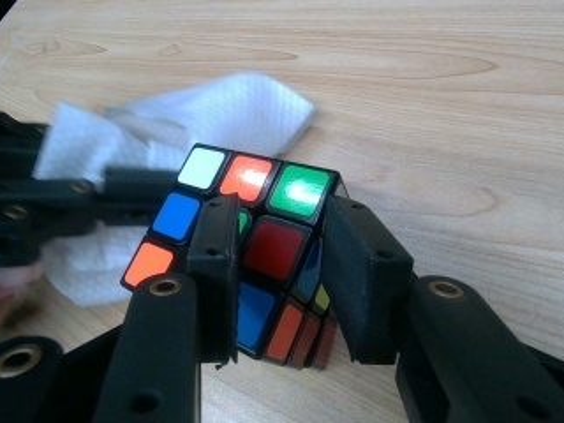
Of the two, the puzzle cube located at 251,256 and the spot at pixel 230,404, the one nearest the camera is the puzzle cube located at 251,256.
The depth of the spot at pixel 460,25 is 18.9 cm.
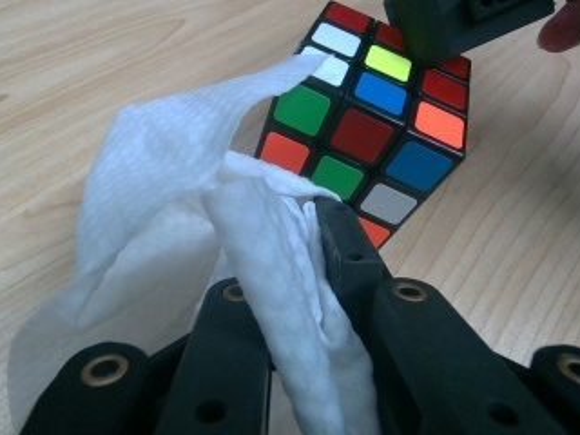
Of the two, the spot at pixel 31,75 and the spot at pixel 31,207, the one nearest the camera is the spot at pixel 31,207.
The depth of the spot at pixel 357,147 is 10.1 cm.
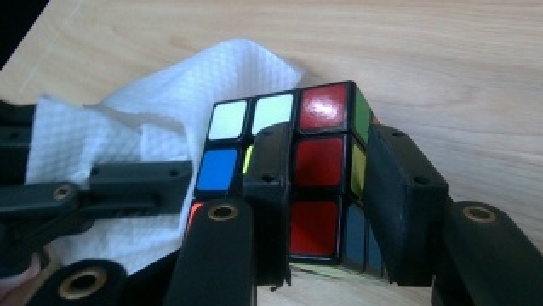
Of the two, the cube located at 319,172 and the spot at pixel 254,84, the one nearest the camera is the cube located at 319,172.
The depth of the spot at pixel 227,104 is 12.4 cm.
